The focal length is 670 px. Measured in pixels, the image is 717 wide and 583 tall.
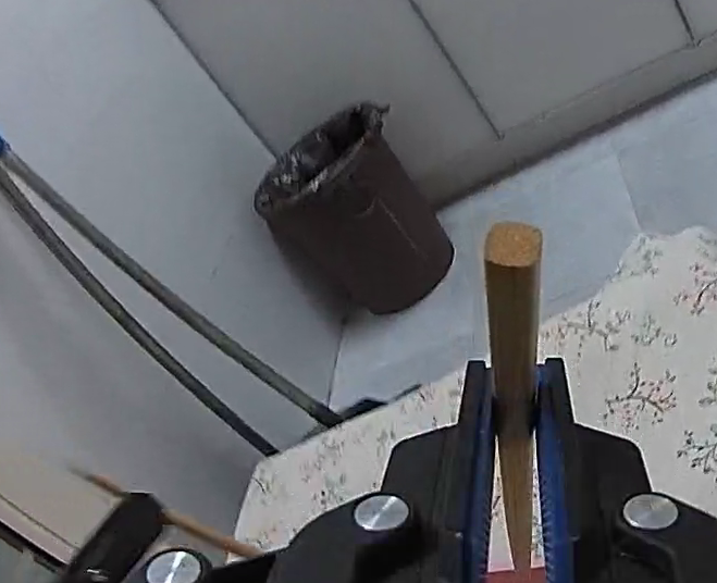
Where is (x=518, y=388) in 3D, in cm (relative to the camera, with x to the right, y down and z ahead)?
(2.6, 1.6, 10.7)

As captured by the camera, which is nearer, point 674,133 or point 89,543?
point 89,543

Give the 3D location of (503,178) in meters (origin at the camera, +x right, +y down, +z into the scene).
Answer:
(0.283, -0.222, 1.286)

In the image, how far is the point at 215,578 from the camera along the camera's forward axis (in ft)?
0.257

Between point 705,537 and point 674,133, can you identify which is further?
point 674,133

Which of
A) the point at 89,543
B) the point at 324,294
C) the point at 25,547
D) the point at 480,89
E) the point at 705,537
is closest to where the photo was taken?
the point at 705,537

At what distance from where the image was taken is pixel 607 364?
0.479 m

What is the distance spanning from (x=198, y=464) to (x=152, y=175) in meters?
0.435

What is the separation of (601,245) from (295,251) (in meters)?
0.558

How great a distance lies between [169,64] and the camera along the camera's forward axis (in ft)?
3.656

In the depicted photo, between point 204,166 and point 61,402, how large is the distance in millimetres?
526

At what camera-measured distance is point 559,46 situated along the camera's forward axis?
1.079 meters

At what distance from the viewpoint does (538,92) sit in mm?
1147

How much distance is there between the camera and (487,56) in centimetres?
111.4

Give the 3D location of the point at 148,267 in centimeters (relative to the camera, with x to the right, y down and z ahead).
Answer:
(-30.3, -2.9, 93.0)

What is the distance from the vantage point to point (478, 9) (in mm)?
1057

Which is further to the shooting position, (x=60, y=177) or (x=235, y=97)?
(x=235, y=97)

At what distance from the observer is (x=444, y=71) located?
3.758 ft

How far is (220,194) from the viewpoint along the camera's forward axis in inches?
44.34

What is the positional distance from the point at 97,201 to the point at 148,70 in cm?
30.3

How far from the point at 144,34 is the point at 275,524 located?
33.74 inches

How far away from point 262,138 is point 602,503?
1.276 m

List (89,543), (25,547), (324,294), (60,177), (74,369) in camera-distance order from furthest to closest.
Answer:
(324,294), (60,177), (74,369), (25,547), (89,543)
